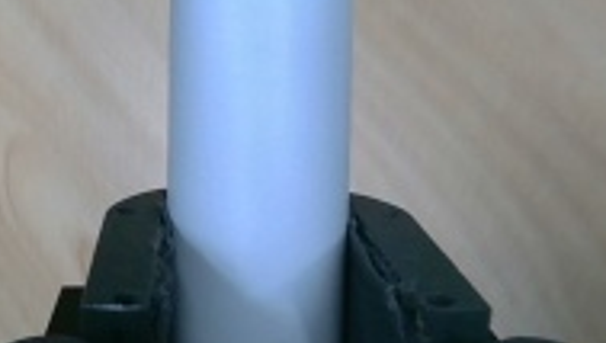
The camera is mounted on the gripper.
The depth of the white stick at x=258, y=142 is 8.6cm.
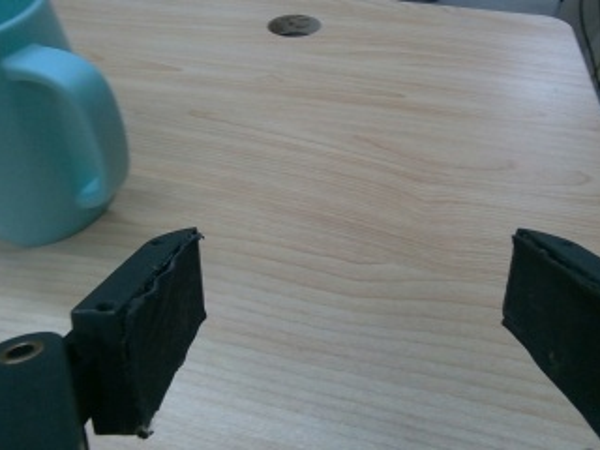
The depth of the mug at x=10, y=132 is 16.3cm.
